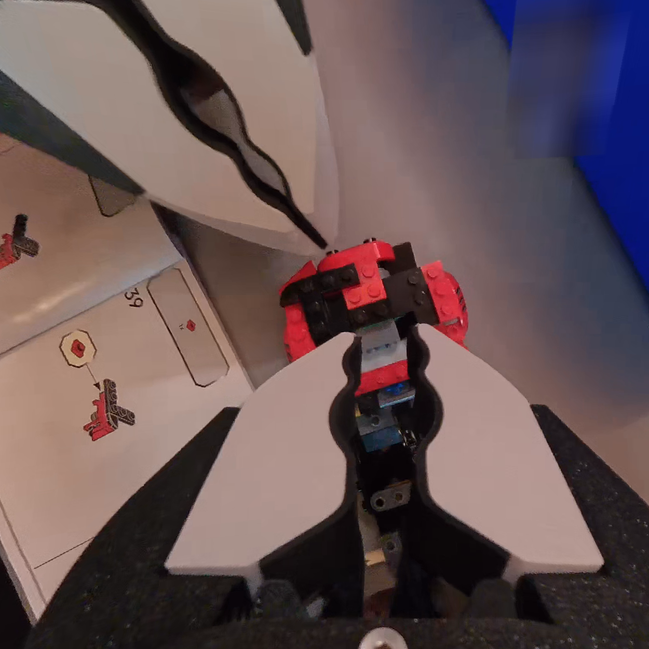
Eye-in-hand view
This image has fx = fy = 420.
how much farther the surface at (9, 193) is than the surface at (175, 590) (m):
0.163
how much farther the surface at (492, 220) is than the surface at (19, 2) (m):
0.075
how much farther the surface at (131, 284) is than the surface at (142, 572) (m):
0.142
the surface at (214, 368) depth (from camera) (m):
0.193
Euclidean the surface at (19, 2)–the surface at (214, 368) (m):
0.124
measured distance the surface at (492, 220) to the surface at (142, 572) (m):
0.177
